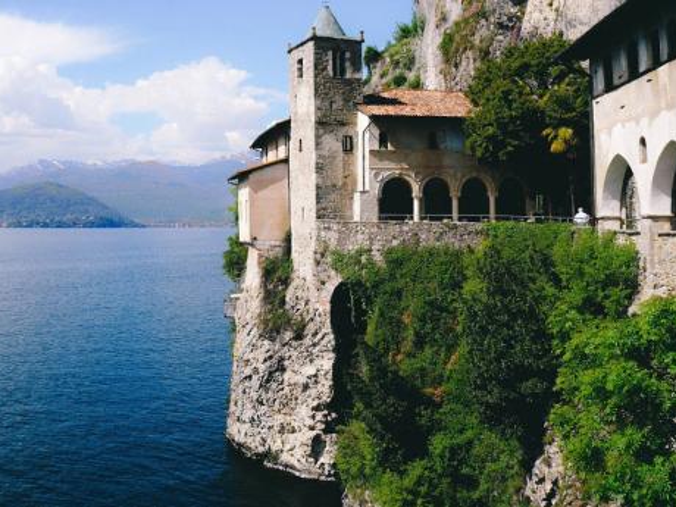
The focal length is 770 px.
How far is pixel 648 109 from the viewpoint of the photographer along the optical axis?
30447 mm

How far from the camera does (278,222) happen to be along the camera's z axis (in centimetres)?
4938

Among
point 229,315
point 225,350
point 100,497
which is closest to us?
point 100,497

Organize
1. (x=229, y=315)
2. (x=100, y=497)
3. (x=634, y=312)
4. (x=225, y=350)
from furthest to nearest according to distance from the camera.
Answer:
(x=225, y=350) → (x=229, y=315) → (x=100, y=497) → (x=634, y=312)

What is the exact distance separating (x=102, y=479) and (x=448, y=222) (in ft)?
76.7

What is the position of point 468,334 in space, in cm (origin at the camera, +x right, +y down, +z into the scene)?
(566, 353, 3400)

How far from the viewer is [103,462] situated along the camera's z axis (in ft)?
145

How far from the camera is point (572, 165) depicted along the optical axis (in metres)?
45.0

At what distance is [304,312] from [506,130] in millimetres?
15345

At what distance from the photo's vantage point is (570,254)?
33024 millimetres

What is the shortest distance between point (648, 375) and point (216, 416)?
37.0 m

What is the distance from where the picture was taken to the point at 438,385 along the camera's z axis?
123 ft

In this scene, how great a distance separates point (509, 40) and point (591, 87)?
67.4 feet

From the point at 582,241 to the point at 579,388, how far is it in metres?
8.11

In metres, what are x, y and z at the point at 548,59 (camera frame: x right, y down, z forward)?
(11.66, -10.75, 43.40)

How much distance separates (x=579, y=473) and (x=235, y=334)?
3310 cm

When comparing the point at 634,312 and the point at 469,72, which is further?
the point at 469,72

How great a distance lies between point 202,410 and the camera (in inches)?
2131

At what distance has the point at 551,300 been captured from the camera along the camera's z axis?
104ft

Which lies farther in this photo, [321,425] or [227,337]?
[227,337]

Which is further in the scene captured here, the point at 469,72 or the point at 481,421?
the point at 469,72

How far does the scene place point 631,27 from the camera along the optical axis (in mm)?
31657

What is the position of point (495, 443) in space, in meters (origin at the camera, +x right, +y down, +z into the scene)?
(6.59, 7.92, 32.63)
